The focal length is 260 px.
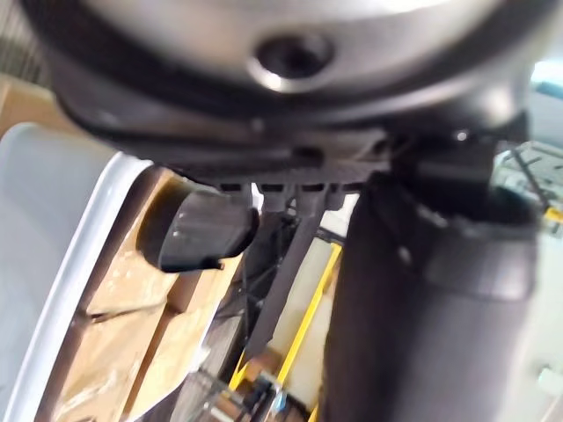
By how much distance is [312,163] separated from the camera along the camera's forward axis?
0.214ft

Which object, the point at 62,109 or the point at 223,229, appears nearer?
the point at 62,109

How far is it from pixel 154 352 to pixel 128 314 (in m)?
0.156

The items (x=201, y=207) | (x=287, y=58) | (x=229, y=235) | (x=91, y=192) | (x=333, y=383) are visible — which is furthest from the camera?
(x=229, y=235)

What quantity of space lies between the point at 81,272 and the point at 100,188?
11.4cm

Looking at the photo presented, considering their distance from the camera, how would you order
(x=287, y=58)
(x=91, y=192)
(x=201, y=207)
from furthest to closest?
(x=201, y=207), (x=91, y=192), (x=287, y=58)

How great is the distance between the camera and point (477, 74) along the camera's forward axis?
0.043 meters

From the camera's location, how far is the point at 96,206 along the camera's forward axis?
308 millimetres

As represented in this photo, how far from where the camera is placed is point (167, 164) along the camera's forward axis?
0.223ft

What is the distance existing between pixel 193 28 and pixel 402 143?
43 millimetres

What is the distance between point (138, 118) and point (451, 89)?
2.27 inches

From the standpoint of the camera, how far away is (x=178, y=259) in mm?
448

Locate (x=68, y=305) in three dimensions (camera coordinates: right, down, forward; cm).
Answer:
(-29.0, 10.2, 33.5)

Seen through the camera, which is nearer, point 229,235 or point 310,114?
point 310,114

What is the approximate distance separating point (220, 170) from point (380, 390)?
66 mm

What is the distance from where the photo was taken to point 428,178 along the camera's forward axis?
5.2 cm

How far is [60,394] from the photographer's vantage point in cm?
39.0

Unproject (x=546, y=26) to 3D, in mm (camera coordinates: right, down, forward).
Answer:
(40, -31, 40)

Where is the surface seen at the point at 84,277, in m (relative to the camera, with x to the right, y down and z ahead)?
(-0.268, 0.066, 0.334)

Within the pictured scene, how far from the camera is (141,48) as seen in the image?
0.142 ft

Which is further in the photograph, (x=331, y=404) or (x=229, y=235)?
(x=229, y=235)

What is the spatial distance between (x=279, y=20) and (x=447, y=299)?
5.5 cm

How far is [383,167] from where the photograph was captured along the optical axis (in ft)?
0.206
